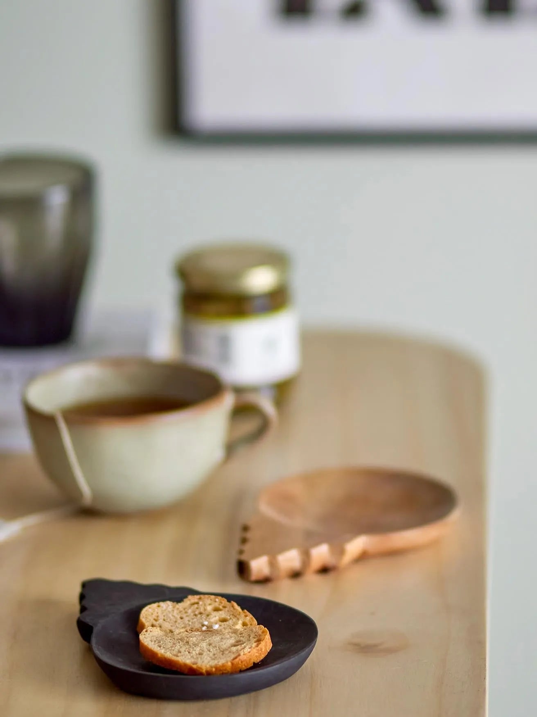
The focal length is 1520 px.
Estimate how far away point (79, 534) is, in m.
0.782
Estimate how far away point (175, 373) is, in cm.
83.8
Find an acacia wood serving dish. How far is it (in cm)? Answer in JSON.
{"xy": [341, 519], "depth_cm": 78.7}
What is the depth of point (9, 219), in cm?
92.5
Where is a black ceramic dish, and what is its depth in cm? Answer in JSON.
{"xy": [169, 685], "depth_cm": 62.6}
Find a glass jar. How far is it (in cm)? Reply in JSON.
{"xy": [240, 316], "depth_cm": 93.1}
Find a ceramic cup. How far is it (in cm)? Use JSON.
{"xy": [134, 439], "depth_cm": 76.1}
